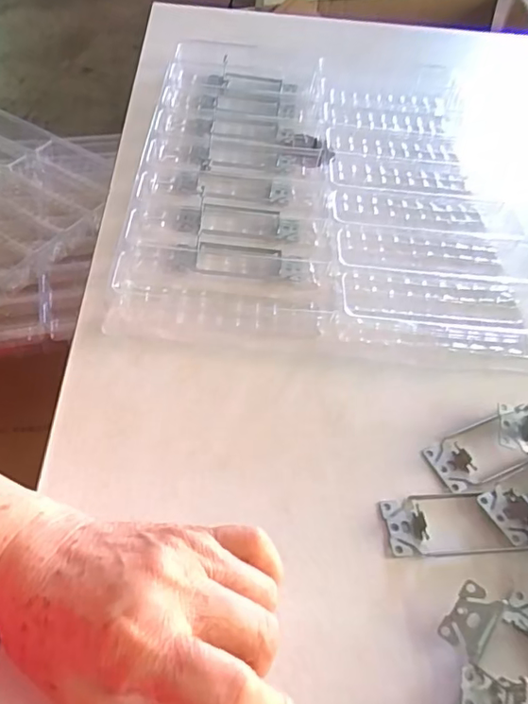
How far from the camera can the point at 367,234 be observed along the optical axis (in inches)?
18.07

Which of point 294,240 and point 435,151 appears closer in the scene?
point 294,240

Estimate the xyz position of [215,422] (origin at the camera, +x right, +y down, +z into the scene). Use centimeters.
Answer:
(-3.2, 4.7, 35.0)

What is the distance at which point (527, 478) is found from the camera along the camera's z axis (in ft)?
1.146

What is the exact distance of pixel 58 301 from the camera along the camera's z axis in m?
0.694

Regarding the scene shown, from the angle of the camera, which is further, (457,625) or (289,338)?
(289,338)

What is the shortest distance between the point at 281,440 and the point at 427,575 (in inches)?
4.44

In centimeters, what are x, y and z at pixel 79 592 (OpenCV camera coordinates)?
(-7.8, 10.2, 22.3)

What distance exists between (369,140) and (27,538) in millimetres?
491

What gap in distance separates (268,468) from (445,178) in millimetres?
370

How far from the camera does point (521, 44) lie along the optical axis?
78.4 cm

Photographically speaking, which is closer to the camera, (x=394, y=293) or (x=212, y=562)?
(x=212, y=562)

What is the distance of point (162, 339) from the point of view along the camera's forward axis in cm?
38.5

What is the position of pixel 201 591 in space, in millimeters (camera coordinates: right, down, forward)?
(-27, 102, 228)

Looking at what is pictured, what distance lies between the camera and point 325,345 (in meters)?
0.401

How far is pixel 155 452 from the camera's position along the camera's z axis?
1.099 feet

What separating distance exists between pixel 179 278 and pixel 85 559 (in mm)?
245

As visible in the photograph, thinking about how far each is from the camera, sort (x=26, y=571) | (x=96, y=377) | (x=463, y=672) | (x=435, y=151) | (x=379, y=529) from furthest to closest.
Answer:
(x=435, y=151)
(x=96, y=377)
(x=379, y=529)
(x=463, y=672)
(x=26, y=571)

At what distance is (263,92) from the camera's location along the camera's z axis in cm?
60.0

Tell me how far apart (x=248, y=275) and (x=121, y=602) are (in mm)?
274

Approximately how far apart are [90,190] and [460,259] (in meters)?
0.537

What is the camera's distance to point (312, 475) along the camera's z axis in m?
0.334

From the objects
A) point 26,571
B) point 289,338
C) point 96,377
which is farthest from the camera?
point 289,338
